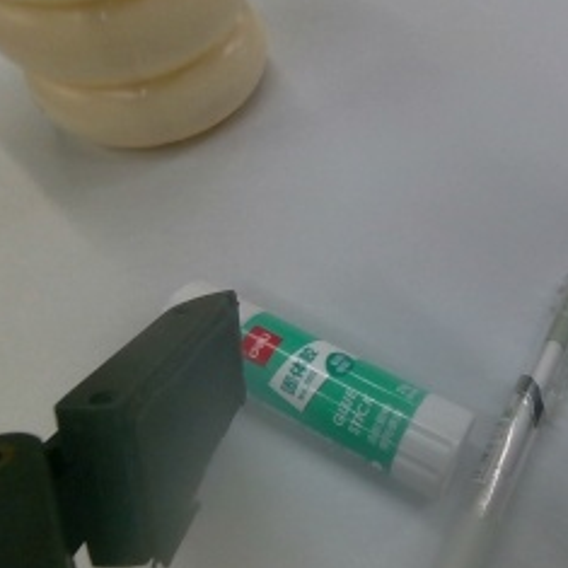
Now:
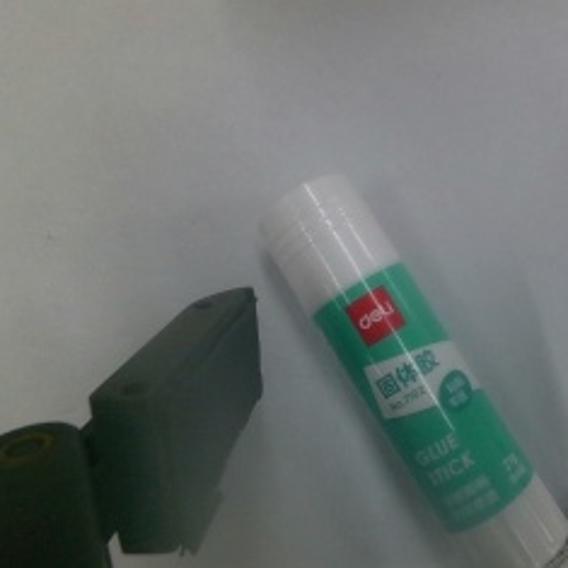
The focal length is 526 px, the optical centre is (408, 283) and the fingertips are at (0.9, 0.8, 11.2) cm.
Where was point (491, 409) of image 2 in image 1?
[374, 366]
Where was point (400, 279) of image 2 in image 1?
[266, 319]
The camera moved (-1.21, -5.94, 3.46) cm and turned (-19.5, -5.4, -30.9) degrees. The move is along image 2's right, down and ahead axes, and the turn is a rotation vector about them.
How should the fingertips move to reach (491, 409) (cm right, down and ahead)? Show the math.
Same point in image 1: (374, 366)
Lens distortion: small
With the camera's turn undone = (374, 366) rotated by (19.5, 5.4, 30.9) degrees = (431, 177)
Parallax in y = 177 - 409 = -232 px
Pixels from centre = 177 - 283 = -106 px
Depth = (focal length * move down - pixels from centre * move ahead) / parallax = (526 * (-5.94) - (-106) * 3.46) / (-232) = (-3124.44 - (-366.76)) / (-232) = -2757.68 / (-232) = 11.9 cm
Right of the camera = (x - centre x) * depth / focal length = (491 - 408) * 11.9 / 526 = 1.9 cm
Down from the camera = (y - centre y) * depth / focal length = (409 - 283) * 11.9 / 526 = 2.9 cm
From the fingertips = (right, down, depth) - fingertips = (1.9, 2.9, 11.9) - (0.9, 0.8, 11.2) = (1.0, 2.1, 0.7) cm
Would the fingertips close on that exact spot? no
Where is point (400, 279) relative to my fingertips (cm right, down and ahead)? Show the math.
Same point in image 1: (266, 319)
Lens distortion: small
With the camera's turn undone = (266, 319) rotated by (19.5, 5.4, 30.9) degrees = (360, 77)
Parallax in y = 77 - 279 = -202 px
Pixels from centre = 77 - 283 = -206 px
Depth = (focal length * move down - pixels from centre * move ahead) / parallax = (526 * (-5.94) - (-206) * 3.46) / (-202) = (-3124.44 - (-712.76)) / (-202) = -2411.68 / (-202) = 11.9 cm
Right of the camera = (x - centre x) * depth / focal length = (400 - 408) * 11.9 / 526 = -0.2 cm
Down from the camera = (y - centre y) * depth / focal length = (279 - 283) * 11.9 / 526 = -0.1 cm
From the fingertips = (right, down, depth) - fingertips = (-0.2, -0.1, 11.9) - (0.9, 0.8, 11.2) = (-1.1, -0.9, 0.7) cm
Would the fingertips close on that exact spot? maybe
